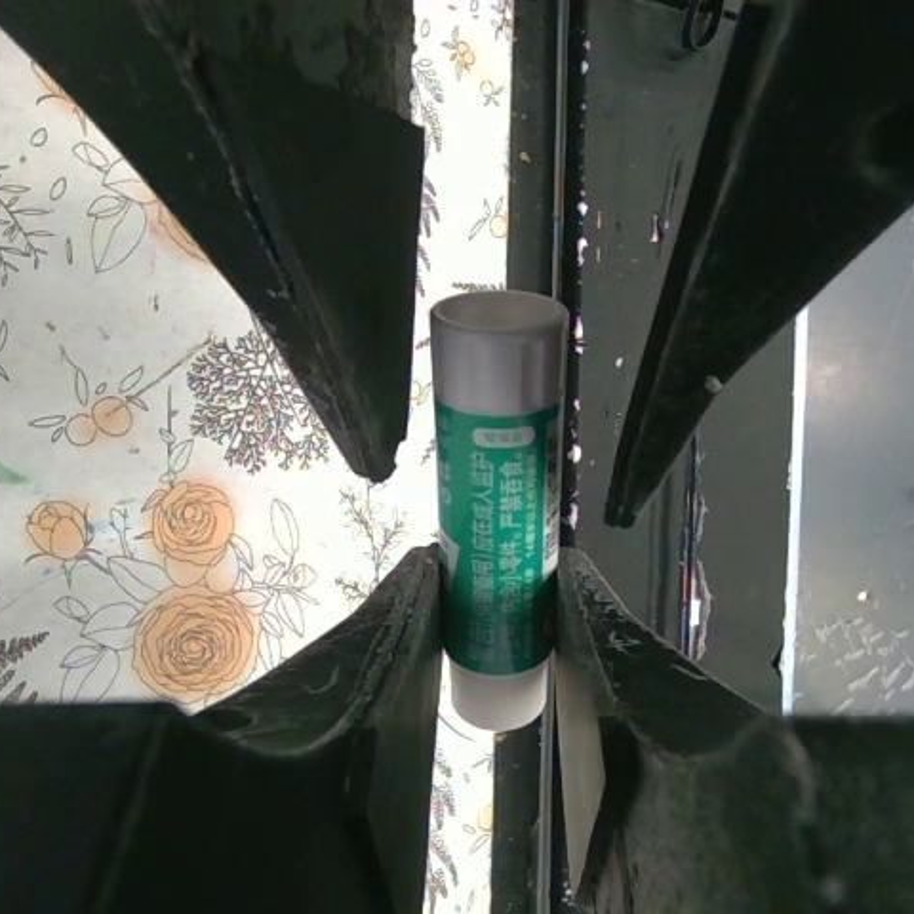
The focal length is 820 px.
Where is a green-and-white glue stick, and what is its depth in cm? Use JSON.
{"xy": [497, 332], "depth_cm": 10.9}
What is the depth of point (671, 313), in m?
0.082
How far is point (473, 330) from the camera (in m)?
0.109
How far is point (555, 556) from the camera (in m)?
0.133
